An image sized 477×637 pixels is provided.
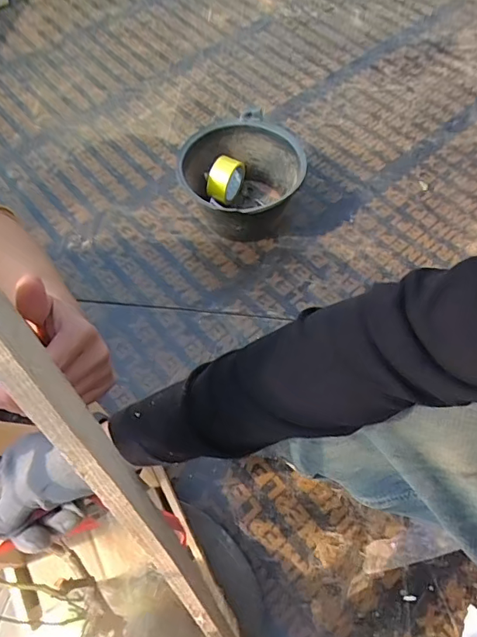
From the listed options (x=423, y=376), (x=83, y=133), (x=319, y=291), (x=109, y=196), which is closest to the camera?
(x=423, y=376)

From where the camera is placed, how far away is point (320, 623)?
0.667 metres

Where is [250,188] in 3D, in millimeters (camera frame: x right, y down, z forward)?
(29, -310, 1107)

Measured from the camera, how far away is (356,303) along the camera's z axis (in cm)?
28.9

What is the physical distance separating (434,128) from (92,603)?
1274mm

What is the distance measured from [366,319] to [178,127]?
1.124 metres

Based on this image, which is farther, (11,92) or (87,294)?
(11,92)

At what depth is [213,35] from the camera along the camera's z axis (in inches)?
60.44

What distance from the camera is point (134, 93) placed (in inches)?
53.69

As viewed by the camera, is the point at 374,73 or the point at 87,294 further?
the point at 374,73

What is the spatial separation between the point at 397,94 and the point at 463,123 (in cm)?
21.7

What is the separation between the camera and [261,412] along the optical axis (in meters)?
0.308

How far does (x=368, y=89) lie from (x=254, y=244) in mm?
674

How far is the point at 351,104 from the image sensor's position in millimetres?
1275

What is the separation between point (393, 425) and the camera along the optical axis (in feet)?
1.131

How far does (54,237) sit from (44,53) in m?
0.835

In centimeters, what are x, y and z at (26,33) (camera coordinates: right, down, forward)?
(-73.2, -98.1, 160.8)

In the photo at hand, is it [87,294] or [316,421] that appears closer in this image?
[316,421]

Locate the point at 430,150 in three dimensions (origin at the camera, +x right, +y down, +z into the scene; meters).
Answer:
(0.483, -0.424, 1.168)

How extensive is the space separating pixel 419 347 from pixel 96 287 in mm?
820

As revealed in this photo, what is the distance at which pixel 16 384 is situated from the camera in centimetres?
20.2

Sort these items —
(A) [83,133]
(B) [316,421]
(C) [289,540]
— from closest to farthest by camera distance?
(B) [316,421] → (C) [289,540] → (A) [83,133]

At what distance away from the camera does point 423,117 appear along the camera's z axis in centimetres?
125.4
